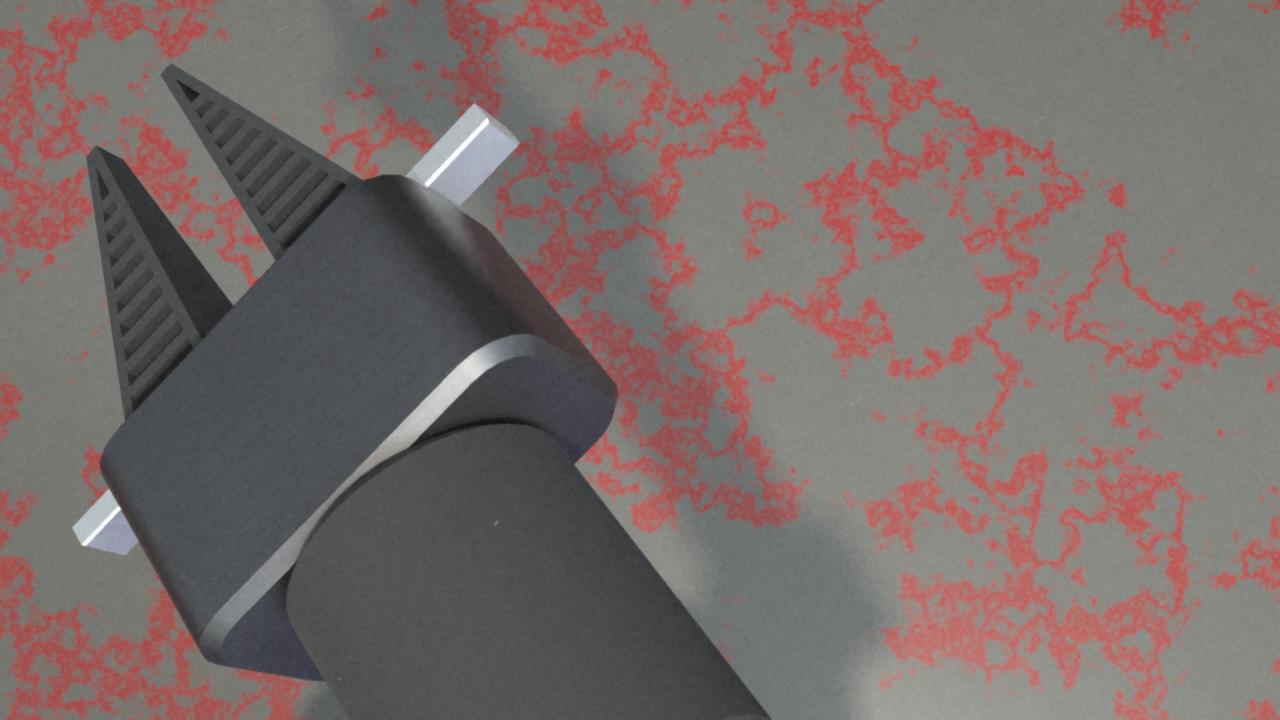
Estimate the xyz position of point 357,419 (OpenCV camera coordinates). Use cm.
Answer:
(-4.9, 1.0, 28.3)

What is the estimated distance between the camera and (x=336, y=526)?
27.4 centimetres

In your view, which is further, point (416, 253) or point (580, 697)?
point (416, 253)

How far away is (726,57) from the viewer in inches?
62.03

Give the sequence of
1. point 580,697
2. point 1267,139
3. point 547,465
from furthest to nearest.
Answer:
1. point 1267,139
2. point 547,465
3. point 580,697

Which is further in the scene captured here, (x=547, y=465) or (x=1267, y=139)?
(x=1267, y=139)

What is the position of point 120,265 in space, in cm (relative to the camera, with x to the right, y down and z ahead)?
(-11.0, -2.0, 34.5)

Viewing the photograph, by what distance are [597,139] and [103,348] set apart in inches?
19.92

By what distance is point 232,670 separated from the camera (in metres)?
1.464

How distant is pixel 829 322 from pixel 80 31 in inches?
30.75

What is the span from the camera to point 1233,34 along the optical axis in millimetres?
1578

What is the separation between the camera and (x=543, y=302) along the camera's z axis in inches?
12.38

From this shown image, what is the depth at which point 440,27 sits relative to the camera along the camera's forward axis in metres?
1.583

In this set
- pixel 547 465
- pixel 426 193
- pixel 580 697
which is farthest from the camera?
pixel 426 193

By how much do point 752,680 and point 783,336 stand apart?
0.318 meters

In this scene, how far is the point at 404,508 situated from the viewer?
0.887 feet

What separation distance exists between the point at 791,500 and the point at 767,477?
0.100 feet

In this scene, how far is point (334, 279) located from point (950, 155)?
4.336 feet

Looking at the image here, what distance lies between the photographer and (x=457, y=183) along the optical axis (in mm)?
321

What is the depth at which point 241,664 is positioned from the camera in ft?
0.973

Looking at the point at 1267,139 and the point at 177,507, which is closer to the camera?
the point at 177,507

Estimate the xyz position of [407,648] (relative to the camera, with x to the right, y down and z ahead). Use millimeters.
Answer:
(-37, 46, 261)

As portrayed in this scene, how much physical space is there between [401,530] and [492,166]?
0.285 ft
